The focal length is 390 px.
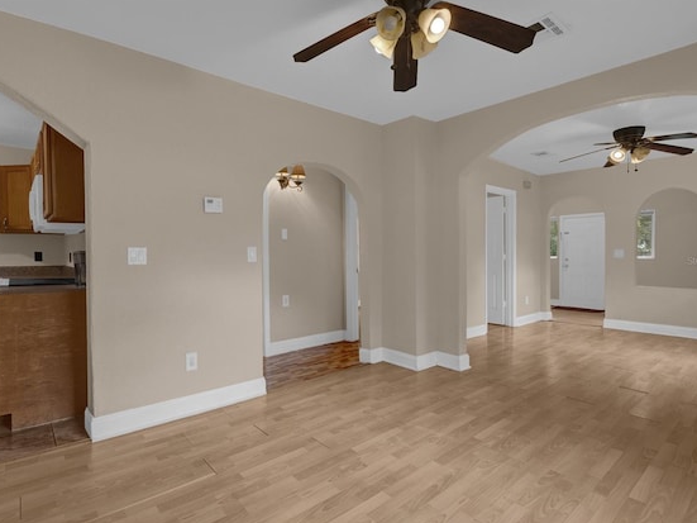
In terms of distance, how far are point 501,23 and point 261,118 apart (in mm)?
2149

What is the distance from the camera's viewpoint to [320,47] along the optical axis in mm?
2192

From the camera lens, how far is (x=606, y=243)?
6.70 meters

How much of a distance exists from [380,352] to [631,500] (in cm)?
267

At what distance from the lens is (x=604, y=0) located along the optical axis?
235 centimetres

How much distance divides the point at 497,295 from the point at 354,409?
450 centimetres

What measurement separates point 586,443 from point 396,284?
2.25m

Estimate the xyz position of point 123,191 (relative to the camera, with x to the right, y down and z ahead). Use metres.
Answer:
(-1.61, -0.50, 2.67)

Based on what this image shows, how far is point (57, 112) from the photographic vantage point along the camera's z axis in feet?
7.91

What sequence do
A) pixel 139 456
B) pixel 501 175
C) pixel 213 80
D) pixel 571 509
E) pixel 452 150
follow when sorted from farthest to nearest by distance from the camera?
pixel 501 175, pixel 452 150, pixel 213 80, pixel 139 456, pixel 571 509

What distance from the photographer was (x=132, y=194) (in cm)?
271

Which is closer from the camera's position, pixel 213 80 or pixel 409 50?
pixel 409 50

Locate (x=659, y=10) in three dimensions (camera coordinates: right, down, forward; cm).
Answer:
(188, -152, 245)

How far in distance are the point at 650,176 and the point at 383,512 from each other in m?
6.76

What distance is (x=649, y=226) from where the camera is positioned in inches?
288

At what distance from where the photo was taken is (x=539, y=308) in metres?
7.36

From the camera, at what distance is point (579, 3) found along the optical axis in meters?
2.36

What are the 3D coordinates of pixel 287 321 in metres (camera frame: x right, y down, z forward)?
(-0.80, 0.78, 5.02)

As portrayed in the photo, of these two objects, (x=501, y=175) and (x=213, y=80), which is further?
(x=501, y=175)

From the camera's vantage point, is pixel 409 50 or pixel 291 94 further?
pixel 291 94

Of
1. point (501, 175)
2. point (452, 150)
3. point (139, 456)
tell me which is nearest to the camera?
point (139, 456)

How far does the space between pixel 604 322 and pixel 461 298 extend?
13.3ft

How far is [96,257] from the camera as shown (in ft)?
8.37
